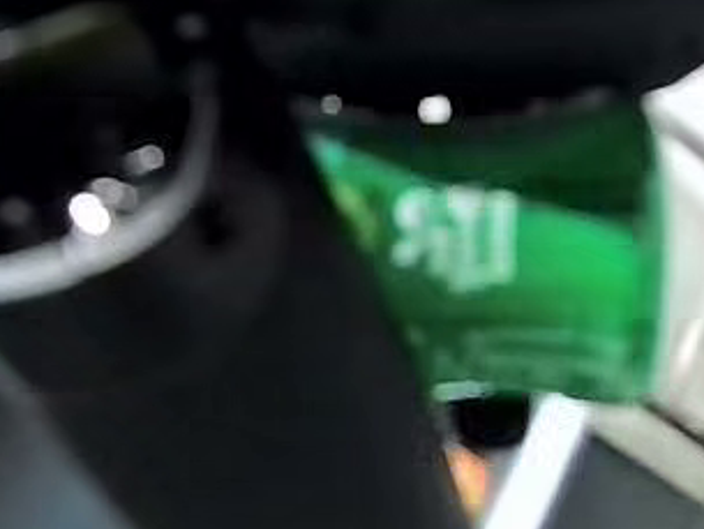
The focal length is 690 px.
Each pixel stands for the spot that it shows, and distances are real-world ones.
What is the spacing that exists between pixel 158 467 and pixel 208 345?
15 mm

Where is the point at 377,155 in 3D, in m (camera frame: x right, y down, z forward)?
(0.003, -0.013, 0.086)

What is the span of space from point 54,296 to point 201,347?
12mm

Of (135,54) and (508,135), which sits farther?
(508,135)

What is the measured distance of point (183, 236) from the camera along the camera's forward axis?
0.059 m

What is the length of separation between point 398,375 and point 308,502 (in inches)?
0.62

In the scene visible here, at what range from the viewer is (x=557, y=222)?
0.278 feet

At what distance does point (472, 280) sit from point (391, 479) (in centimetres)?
2.5

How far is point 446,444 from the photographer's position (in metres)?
0.088

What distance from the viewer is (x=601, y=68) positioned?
0.065 meters

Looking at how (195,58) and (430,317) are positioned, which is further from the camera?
(430,317)

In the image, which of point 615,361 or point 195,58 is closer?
point 195,58

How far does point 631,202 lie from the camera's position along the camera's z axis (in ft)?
0.272

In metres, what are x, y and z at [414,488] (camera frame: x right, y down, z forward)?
(0.007, 0.026, 0.082)

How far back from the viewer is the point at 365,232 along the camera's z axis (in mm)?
86

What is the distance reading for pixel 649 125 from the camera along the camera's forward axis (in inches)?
3.15

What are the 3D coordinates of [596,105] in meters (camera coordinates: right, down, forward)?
(0.029, -0.019, 0.079)

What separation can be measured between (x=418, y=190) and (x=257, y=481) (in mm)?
38

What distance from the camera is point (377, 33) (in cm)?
6.1

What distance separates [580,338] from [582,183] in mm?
20

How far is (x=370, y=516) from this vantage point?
0.080 m
